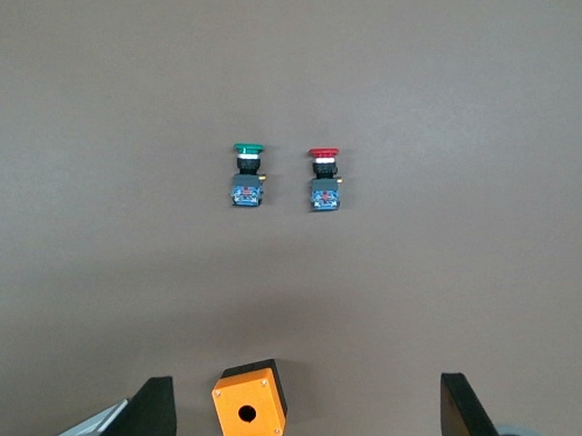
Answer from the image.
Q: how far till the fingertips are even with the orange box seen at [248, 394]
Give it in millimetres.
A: 371 millimeters more.
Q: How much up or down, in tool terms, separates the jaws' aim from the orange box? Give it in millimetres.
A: Roughly 201 millimeters down.
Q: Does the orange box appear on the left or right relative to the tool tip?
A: Hmm, left.
